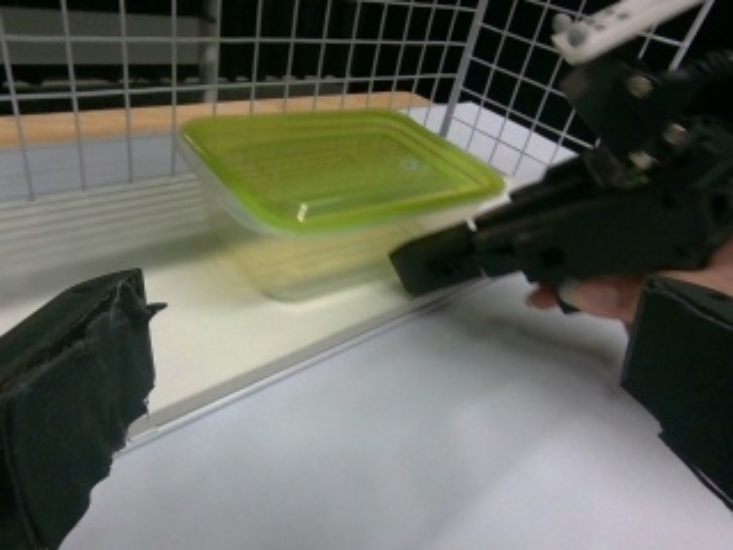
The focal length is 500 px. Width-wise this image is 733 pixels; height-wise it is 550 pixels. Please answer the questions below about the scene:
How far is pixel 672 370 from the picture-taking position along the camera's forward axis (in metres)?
0.08

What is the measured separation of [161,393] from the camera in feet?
0.58

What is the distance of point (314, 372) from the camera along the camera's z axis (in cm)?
22.2

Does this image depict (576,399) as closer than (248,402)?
No

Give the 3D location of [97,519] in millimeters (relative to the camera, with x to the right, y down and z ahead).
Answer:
(-85, 77, 152)

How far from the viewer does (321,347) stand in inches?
8.75

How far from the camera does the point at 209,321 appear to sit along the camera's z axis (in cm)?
21.1

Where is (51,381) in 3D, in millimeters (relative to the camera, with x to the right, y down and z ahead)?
(-39, 13, 60)

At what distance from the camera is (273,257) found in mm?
258

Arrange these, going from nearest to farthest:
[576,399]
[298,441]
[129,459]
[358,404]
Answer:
[129,459] < [298,441] < [358,404] < [576,399]

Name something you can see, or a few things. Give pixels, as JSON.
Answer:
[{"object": "white wire basket", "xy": [28, 69]}, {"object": "yellow-green lid", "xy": [342, 166]}]

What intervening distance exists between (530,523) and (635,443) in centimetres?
7.9

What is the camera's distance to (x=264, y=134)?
0.925 ft

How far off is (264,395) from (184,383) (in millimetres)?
36

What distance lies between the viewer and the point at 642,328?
0.09m

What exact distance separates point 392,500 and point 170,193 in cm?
20.6

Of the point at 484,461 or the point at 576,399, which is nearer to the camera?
the point at 484,461
